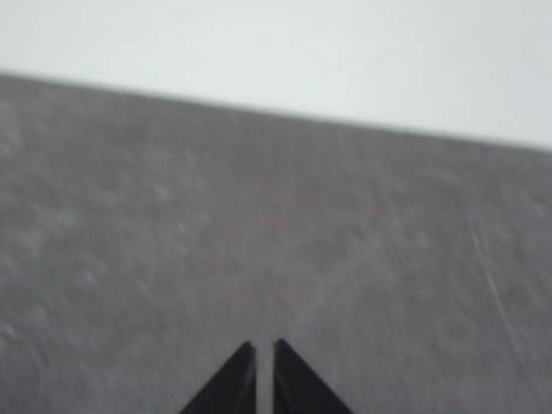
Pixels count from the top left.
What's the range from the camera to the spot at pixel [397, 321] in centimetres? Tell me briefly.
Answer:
35.4 cm, roughly.
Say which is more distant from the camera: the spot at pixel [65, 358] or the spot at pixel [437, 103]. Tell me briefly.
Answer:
Looks like the spot at pixel [437, 103].
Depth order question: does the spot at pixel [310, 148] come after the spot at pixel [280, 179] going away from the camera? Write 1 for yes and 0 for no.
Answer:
1
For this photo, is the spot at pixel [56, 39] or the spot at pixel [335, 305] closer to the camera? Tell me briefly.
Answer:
Going with the spot at pixel [335, 305].
